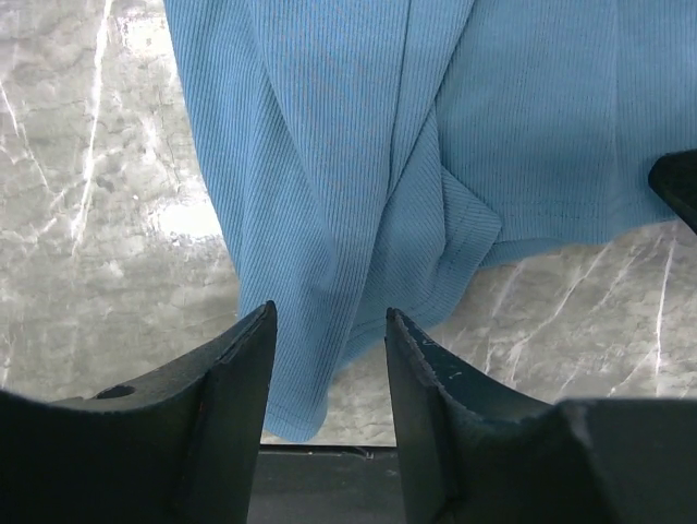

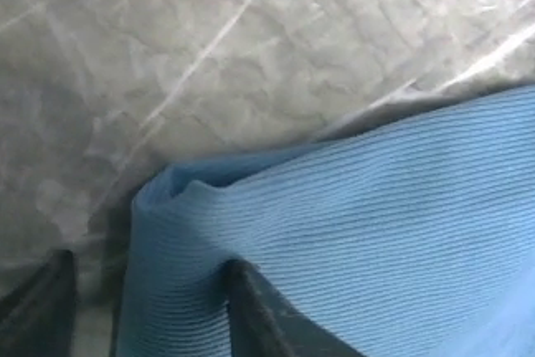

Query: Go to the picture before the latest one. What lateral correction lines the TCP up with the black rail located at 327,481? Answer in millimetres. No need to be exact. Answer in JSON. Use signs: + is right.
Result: {"right_mm": -5}
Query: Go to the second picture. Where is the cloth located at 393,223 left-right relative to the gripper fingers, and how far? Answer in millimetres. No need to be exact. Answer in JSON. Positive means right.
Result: {"right_mm": 62}
